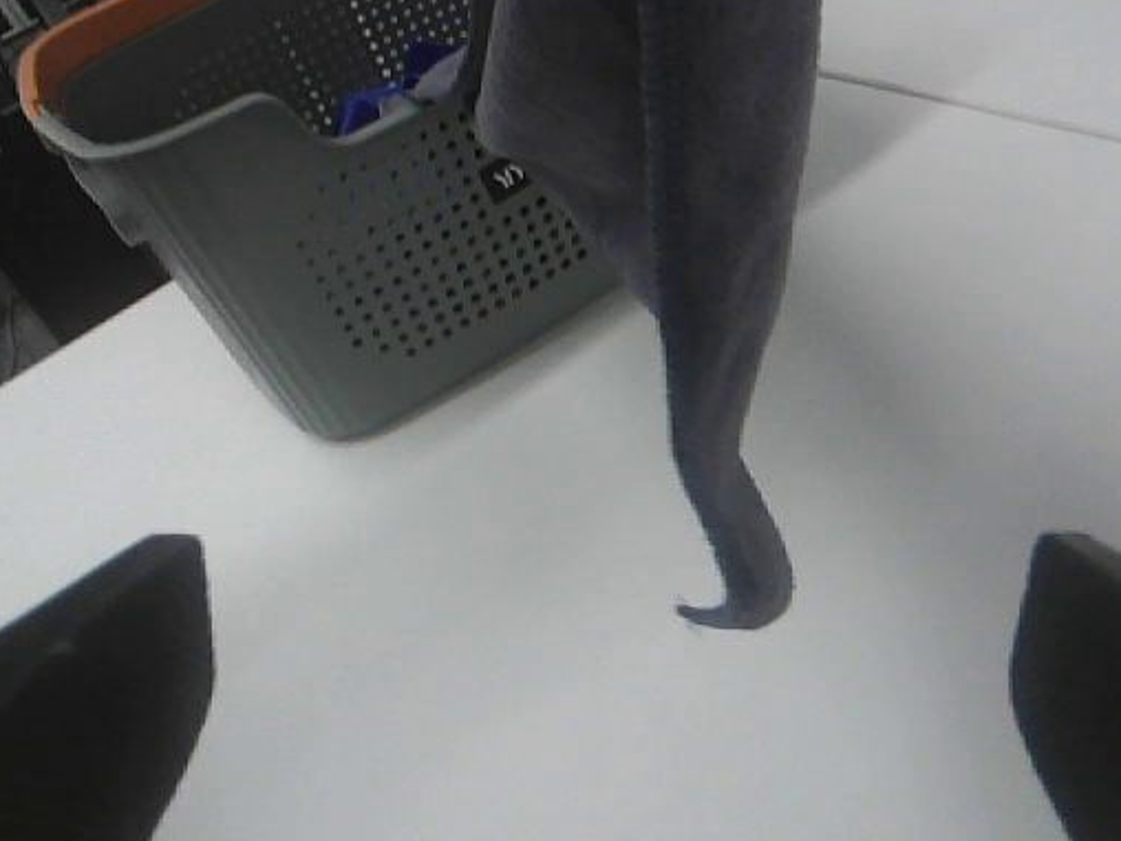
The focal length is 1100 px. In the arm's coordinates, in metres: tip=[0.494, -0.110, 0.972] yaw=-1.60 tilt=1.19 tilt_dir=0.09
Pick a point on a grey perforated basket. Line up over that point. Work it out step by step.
Grey perforated basket: at (365, 265)
Going straight down, the gripper lands: below the picture
Gap right in the picture ≈ -0.163 m
Gap up in the picture ≈ 0.317 m
Picture right, in the arm's axes = (cos(yaw), sin(yaw)) = (cos(-1.60), sin(-1.60)) = (-0.029, -1.000)
Picture up, in the arm's axes = (-sin(yaw), cos(yaw)) = (1.000, -0.029)
Move = gap right × picture right + gap up × picture up = -0.163 × (-0.029, -1.000) + 0.317 × (1.000, -0.029) = (0.322, 0.154) m
Target = tip + move = (0.494, -0.110) + (0.322, 0.154) = (0.816, 0.044) m
Length of the move = √(0.322² + 0.154²) = 0.357 m
Lined up before moving (within 0.02 m)? 0.357 ≥ 0.02, so no
